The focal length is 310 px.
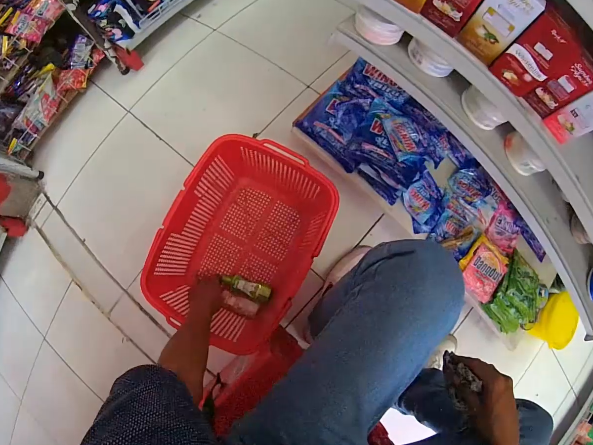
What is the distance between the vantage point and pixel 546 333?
65.2 cm

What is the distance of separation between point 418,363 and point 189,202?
523mm

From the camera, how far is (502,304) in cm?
63.3

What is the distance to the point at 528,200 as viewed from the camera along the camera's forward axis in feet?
1.433

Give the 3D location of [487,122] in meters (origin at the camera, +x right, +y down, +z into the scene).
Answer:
(0.320, -0.177, 0.419)

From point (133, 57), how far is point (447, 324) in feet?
3.445

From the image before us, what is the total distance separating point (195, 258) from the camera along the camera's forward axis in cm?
77.0

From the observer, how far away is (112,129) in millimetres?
815

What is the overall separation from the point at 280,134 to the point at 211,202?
0.270 meters

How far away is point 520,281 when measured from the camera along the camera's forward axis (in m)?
0.630

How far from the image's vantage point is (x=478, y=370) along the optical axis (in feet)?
1.126

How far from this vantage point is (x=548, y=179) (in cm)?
43.0

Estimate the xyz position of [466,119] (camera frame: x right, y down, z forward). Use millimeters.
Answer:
(295, -186, 449)

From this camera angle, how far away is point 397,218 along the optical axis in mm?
720

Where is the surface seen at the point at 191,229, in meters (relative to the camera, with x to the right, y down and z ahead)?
(-0.247, 0.014, 0.687)
